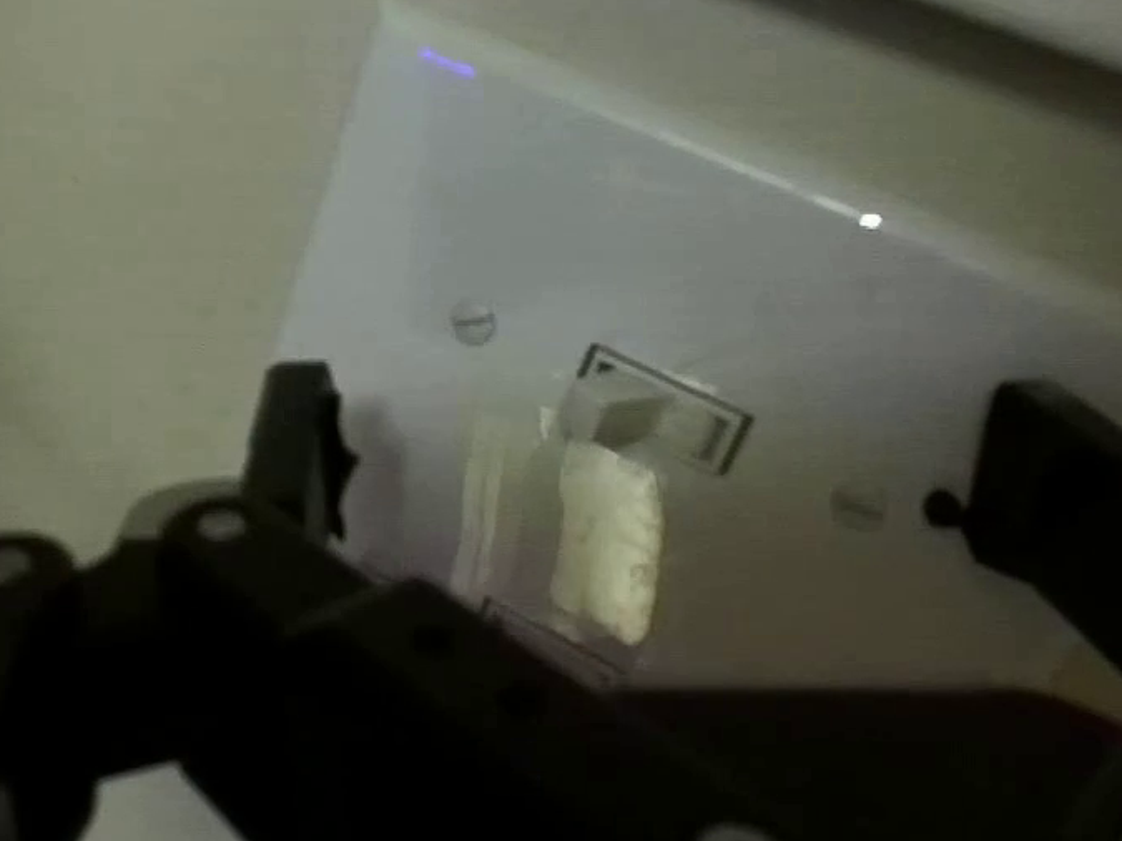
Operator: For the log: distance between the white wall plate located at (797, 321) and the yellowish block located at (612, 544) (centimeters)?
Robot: Going straight from the white wall plate located at (797, 321) to the yellowish block located at (612, 544) covers 4.4 centimeters.
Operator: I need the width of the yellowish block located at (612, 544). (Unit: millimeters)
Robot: From the image, the width of the yellowish block located at (612, 544) is estimated at 16 millimeters.
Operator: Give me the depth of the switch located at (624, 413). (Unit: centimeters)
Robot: The switch located at (624, 413) sits 17.8 centimeters from the camera.
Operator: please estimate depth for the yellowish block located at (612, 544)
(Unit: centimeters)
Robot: Seen from the camera, the yellowish block located at (612, 544) lies at a depth of 18.3 centimeters.
